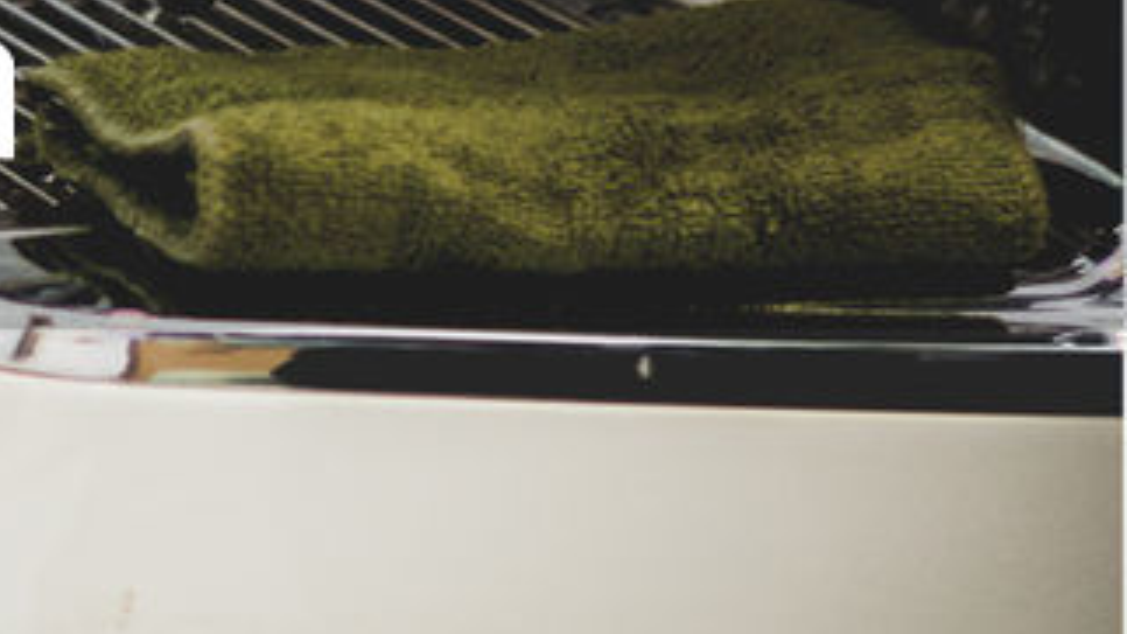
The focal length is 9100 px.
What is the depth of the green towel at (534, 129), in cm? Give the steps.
Opposite edges: (45, 148), (1036, 148)
Actual span ≈ 17.4 cm
Span in pixels = 1036 - 45 = 991 px
Depth = focal length * actual span / span in pixels = 9100 * 17.4 / 991 = 159.8 cm
